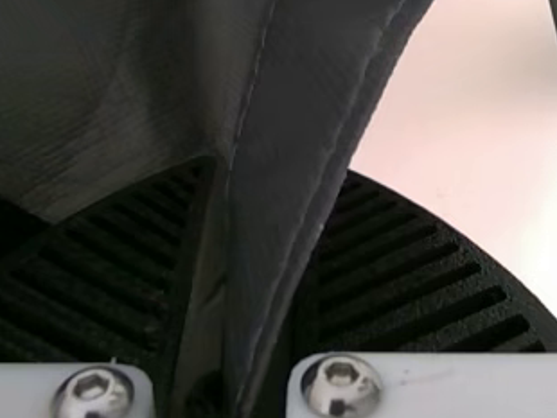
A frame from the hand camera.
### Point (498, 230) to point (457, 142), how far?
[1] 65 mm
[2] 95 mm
1

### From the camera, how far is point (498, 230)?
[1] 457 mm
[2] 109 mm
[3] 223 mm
1

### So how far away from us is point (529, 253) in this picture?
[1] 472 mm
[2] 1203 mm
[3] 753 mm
1

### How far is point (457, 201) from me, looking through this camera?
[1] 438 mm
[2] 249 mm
1

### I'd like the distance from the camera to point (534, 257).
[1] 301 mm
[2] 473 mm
2

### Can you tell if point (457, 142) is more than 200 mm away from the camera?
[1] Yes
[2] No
1

